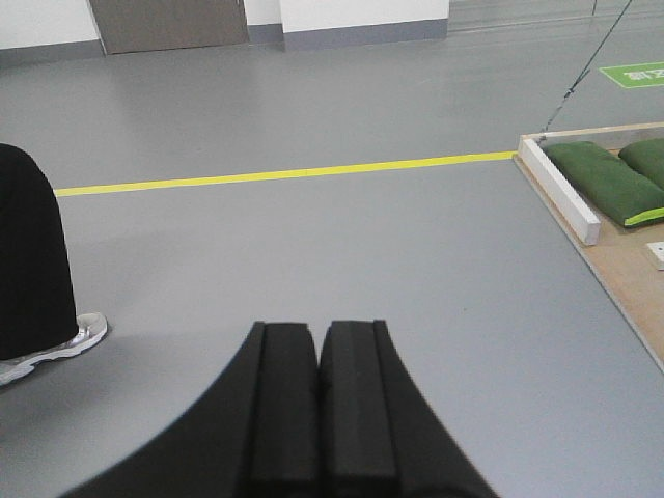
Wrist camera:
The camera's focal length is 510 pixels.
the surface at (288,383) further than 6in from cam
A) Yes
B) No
B) No
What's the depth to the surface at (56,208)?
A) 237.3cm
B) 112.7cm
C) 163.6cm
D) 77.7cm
B) 112.7cm
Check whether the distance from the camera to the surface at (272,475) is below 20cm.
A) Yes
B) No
A) Yes
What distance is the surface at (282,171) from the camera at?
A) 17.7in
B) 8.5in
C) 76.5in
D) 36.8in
C) 76.5in
